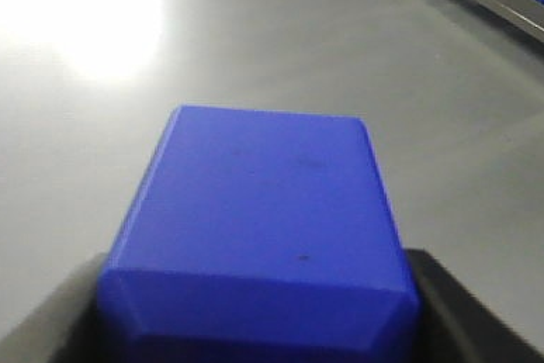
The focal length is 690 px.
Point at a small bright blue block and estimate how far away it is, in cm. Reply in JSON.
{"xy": [256, 241], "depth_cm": 10.3}
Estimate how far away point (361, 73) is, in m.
2.000
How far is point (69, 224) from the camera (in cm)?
163.6
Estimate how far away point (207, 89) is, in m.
2.043
